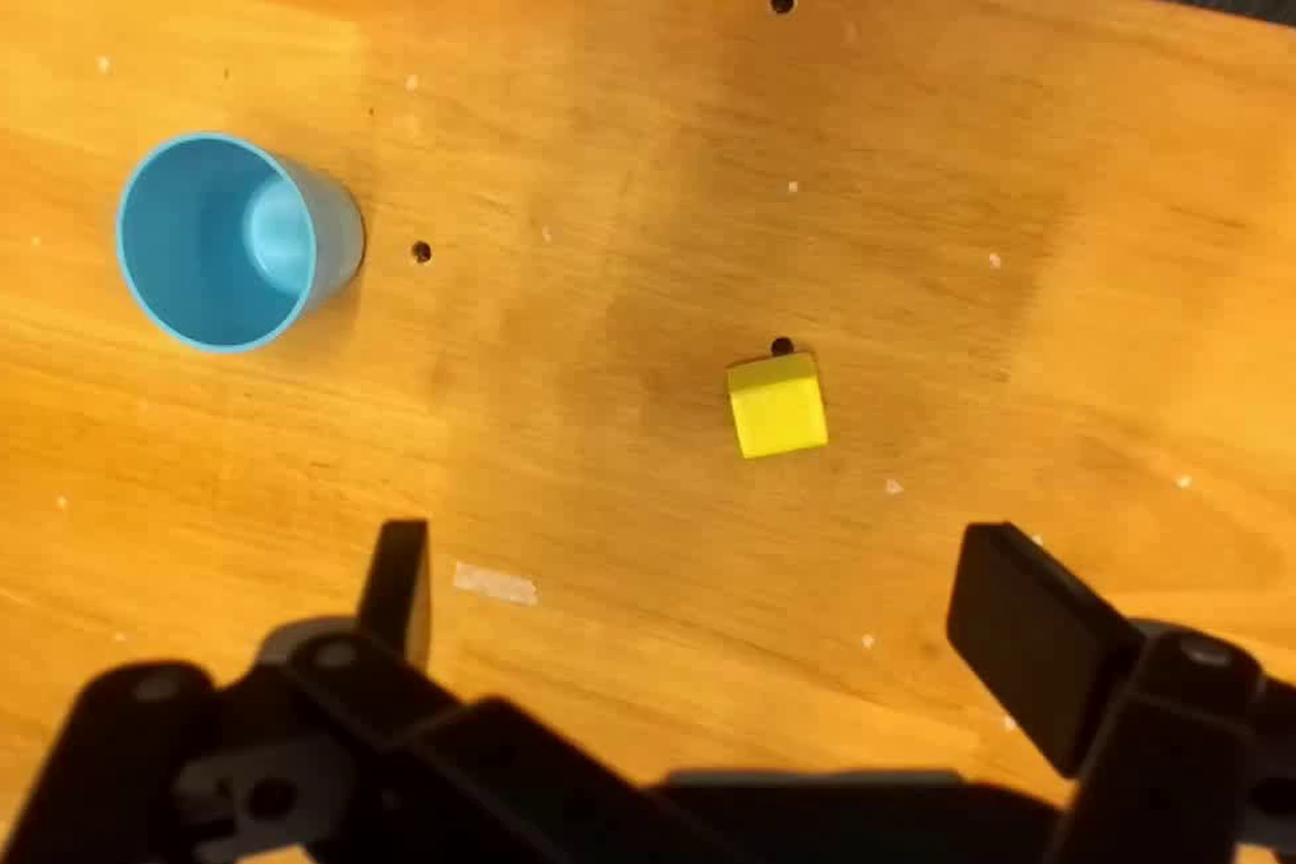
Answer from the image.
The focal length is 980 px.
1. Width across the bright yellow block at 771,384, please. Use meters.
0.031 meters wide.
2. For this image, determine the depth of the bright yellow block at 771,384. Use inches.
The camera is 13.6 inches from the bright yellow block at 771,384.
